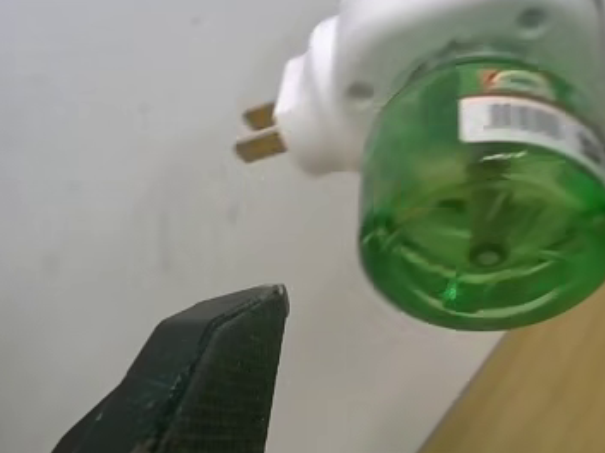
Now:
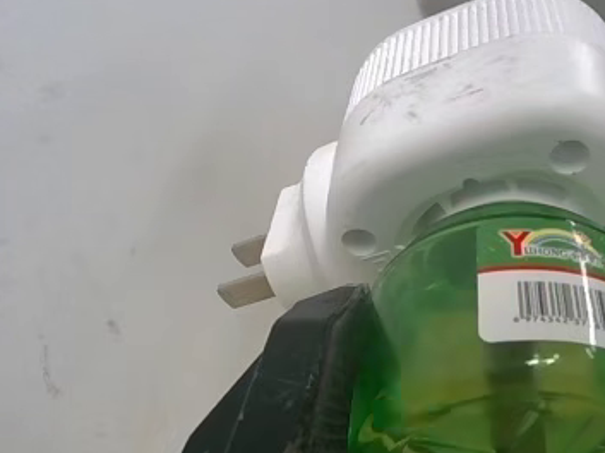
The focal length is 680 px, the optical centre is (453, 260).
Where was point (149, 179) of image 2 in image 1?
hidden
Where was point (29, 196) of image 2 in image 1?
[169, 69]
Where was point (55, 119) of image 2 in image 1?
out of view
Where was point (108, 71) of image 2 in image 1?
out of view
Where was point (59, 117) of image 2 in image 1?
out of view
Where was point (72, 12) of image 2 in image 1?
out of view
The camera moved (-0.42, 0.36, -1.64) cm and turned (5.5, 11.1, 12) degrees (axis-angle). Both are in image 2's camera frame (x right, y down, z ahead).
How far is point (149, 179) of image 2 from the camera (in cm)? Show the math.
Same point in image 1: hidden, so can't triangulate
Depth ≈ 26.4 cm
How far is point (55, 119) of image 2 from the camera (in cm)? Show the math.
Same point in image 1: out of view, so can't triangulate
Depth ≈ 22.3 cm
